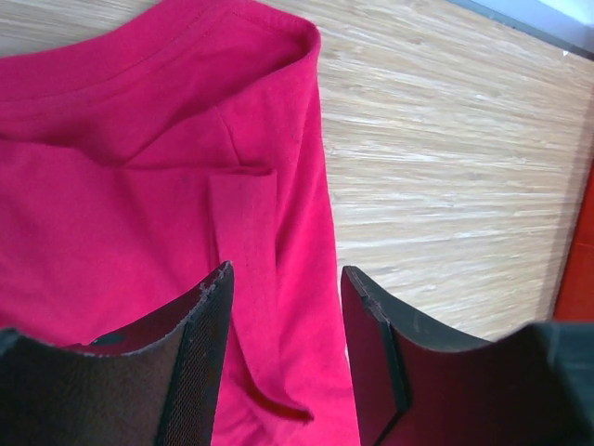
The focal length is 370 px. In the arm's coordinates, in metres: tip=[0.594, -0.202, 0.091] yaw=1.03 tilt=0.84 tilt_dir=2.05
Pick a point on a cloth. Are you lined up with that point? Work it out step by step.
Cloth: at (161, 152)
Where the gripper would land, going straight down: (238, 242)
Offset right in the image ≈ -0.036 m
Offset up in the image ≈ 0.047 m
Image right, in the arm's axes = (cos(yaw), sin(yaw)) = (cos(1.03), sin(1.03)) = (0.515, 0.857)
Image up, in the arm's axes = (-sin(yaw), cos(yaw)) = (-0.857, 0.515)
Move = offset right × image right + offset up × image up = -0.036 × (0.515, 0.857) + 0.047 × (-0.857, 0.515) = (-0.059, -0.007) m
Goal = tip + move = (0.594, -0.202) + (-0.059, -0.007) = (0.535, -0.209) m
Distance to move = √((-0.059)² + (-0.007)²) = 0.059 m
Lined up (within 0.02 m)? 0.059 ≥ 0.02, so no
